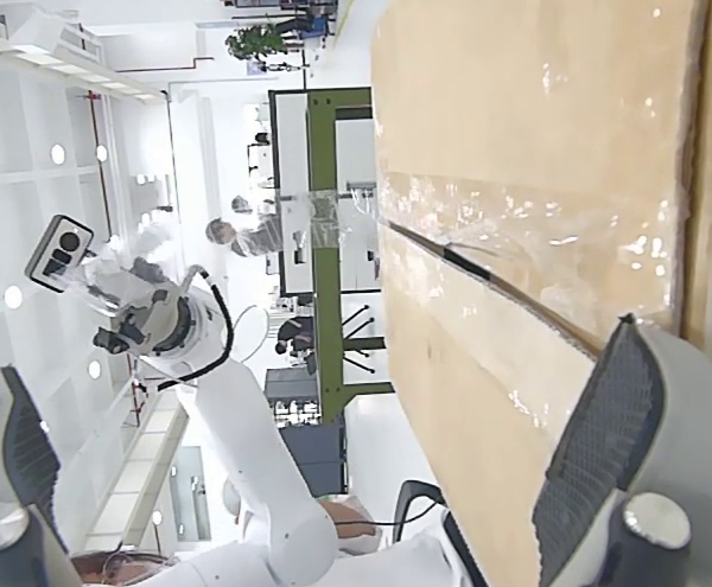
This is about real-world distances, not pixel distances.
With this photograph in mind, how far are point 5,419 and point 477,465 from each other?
171 mm

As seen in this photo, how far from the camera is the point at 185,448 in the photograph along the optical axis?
6.159m

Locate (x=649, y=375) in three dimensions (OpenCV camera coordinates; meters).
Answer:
(0.042, 0.012, 0.083)

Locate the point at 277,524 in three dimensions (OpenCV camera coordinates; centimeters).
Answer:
(-9.9, 27.3, 64.4)

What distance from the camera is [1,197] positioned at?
5243 mm

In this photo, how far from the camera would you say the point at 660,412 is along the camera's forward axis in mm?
77

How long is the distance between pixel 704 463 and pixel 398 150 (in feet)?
0.864

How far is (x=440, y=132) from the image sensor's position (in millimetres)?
235

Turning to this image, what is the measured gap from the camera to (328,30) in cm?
569.9

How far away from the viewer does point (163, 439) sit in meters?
6.238

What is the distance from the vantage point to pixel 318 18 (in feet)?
18.322

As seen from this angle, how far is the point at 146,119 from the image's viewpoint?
6646mm

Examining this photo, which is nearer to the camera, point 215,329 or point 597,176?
point 597,176

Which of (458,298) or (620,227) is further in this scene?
(458,298)

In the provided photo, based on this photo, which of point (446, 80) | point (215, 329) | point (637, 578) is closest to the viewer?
point (637, 578)

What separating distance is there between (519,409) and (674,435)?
10.1 centimetres

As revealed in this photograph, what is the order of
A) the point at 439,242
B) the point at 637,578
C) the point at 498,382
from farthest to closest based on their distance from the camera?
the point at 439,242, the point at 498,382, the point at 637,578

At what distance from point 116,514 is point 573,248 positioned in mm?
6555

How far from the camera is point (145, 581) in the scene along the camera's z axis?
1.913 feet

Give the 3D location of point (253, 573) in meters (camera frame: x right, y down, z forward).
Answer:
(-0.125, 0.326, 0.628)

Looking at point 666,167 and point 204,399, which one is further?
point 204,399

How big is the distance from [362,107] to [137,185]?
20.528ft

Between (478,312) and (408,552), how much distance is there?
0.796 m
